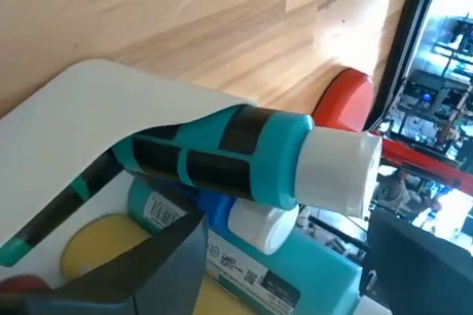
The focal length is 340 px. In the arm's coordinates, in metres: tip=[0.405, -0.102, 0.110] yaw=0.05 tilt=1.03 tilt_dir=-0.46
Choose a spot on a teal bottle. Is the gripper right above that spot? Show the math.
Teal bottle: at (244, 163)
Where the gripper would land: (204, 192)
Error right in the image ≈ 0.004 m
Error up in the image ≈ 0.020 m
Image right, in the arm's axes = (cos(yaw), sin(yaw)) = (cos(0.05), sin(0.05)) = (0.999, 0.050)
Image up, in the arm's axes = (-sin(yaw), cos(yaw)) = (-0.050, 0.999)
Move = error right * image right + error up * image up = 0.004 * (0.999, 0.050) + 0.020 * (-0.050, 0.999) = (0.003, 0.020) m
Target = tip + move = (0.405, -0.102) + (0.003, 0.020) = (0.408, -0.082) m
Distance to move = sqrt(0.003^2 + 0.020^2) = 0.02022 m
Lined up (within 0.02 m)? 0.02022 >= 0.02, so no
